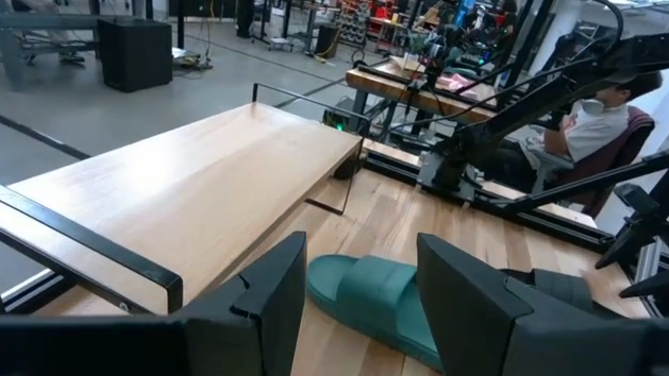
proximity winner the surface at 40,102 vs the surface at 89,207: the surface at 89,207
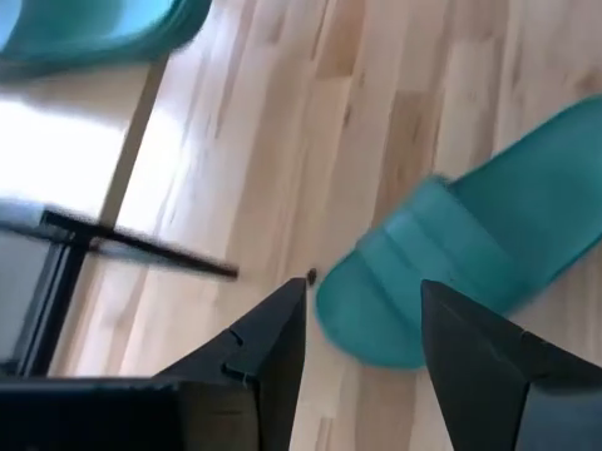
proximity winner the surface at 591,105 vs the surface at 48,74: the surface at 591,105
